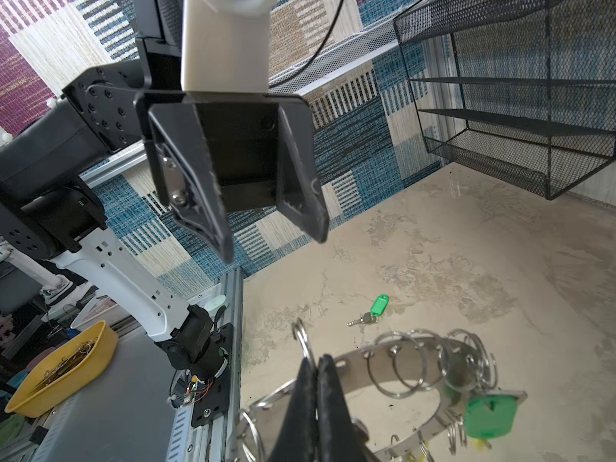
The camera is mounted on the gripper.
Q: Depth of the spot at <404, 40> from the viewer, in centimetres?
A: The depth is 53.8 cm.
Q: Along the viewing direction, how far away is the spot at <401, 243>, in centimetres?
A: It's 58.5 cm away.
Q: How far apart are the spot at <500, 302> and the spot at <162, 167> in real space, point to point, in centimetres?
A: I get 47.1 cm.
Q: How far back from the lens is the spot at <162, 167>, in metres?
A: It's 0.145 m away.
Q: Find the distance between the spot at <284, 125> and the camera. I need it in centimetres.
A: That's 15.3 cm.
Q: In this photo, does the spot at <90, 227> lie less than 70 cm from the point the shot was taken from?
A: yes
